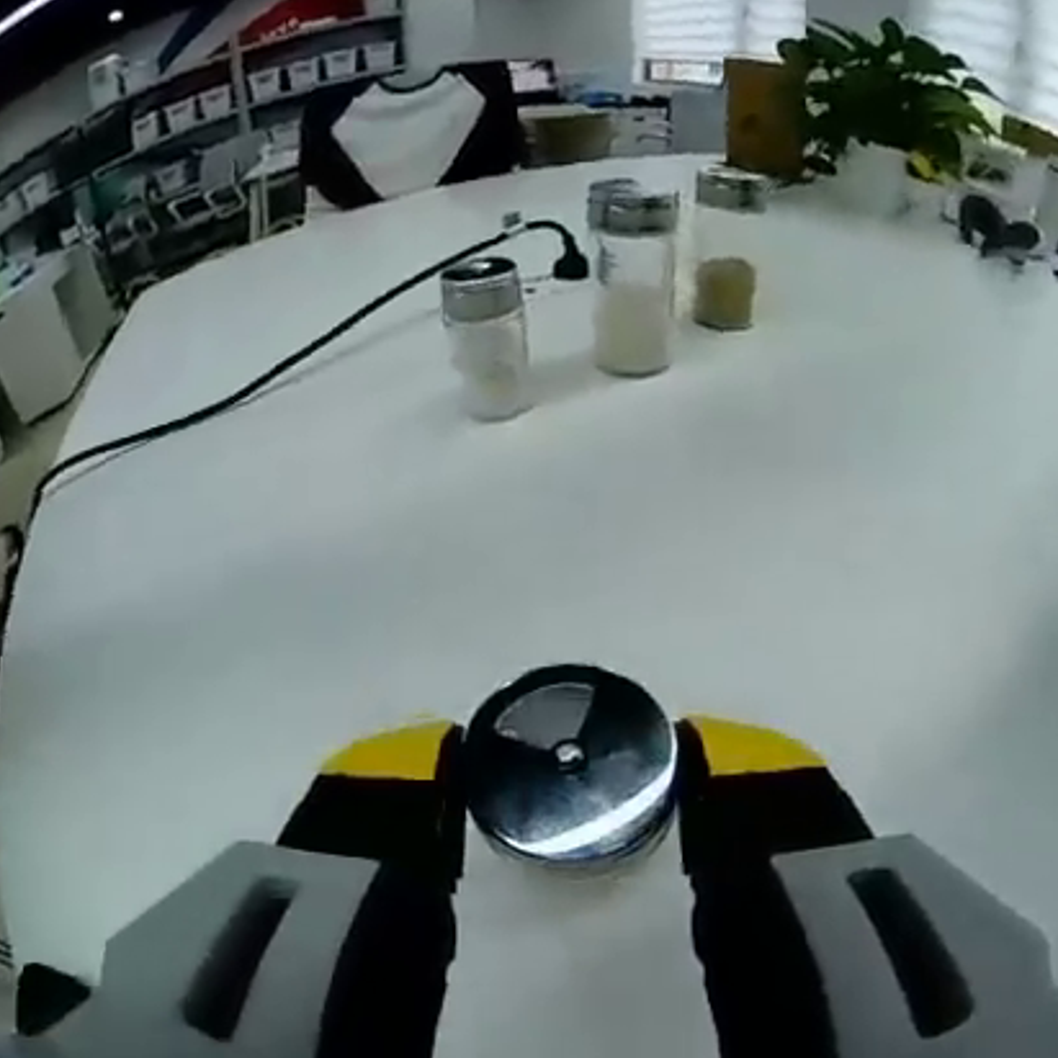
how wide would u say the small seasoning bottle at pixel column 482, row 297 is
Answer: 41 millimetres
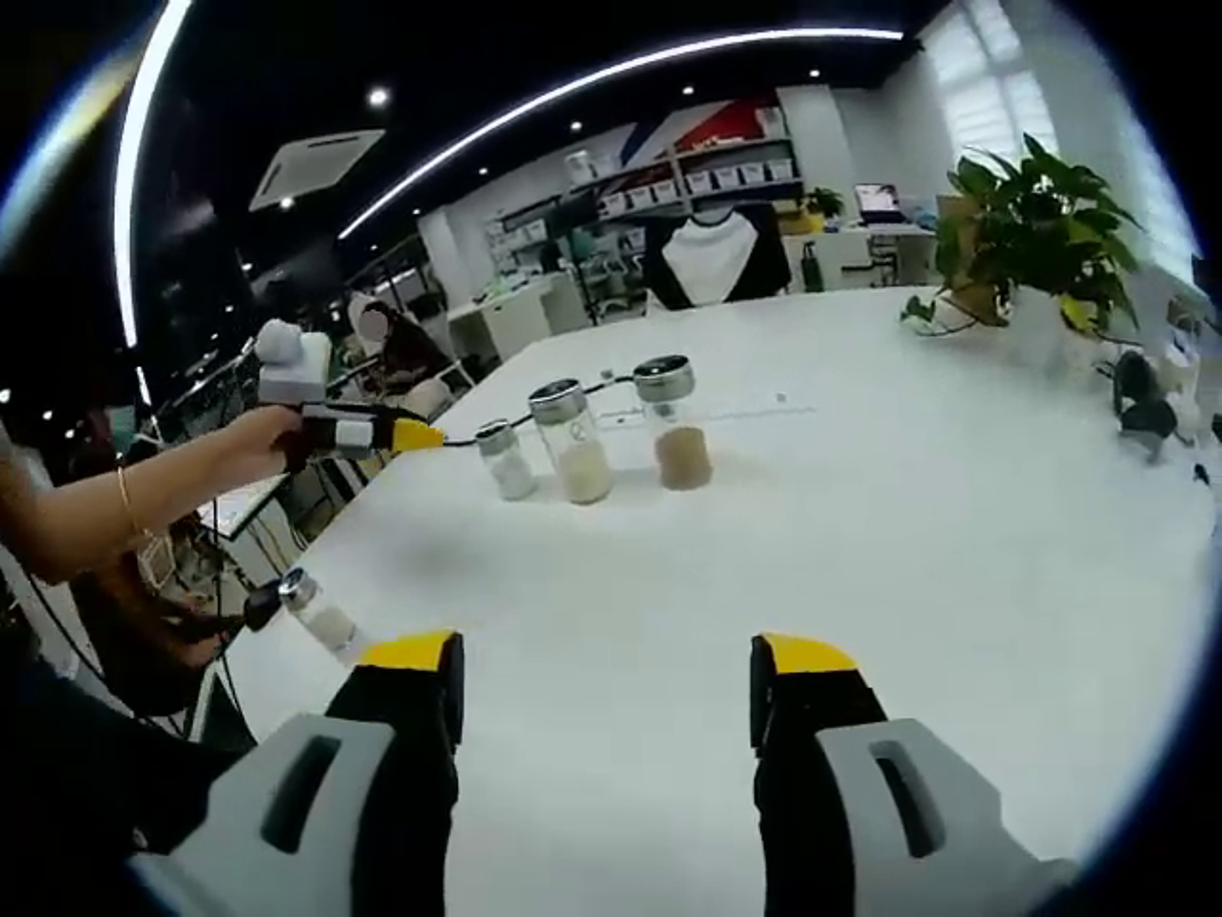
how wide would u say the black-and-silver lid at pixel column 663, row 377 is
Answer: 53 millimetres
